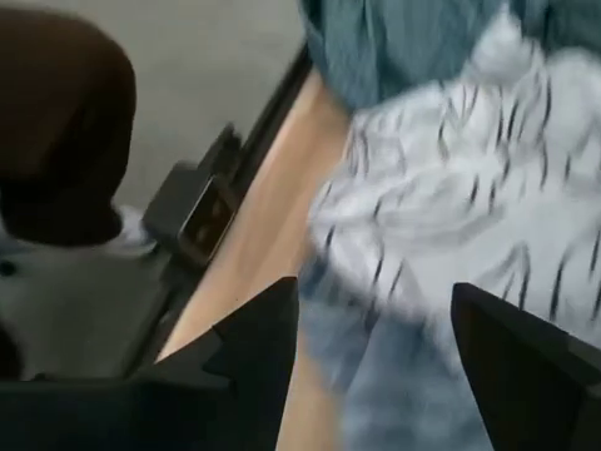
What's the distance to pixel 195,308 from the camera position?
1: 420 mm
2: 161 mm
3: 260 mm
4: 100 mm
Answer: 3
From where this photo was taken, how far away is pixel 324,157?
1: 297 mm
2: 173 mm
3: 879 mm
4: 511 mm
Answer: 1
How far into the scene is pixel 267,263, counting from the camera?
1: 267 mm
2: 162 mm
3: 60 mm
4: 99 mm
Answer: 1
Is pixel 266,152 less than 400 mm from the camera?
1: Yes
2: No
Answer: 1
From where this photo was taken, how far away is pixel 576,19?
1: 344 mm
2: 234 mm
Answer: 2
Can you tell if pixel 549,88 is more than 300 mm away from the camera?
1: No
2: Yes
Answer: 1
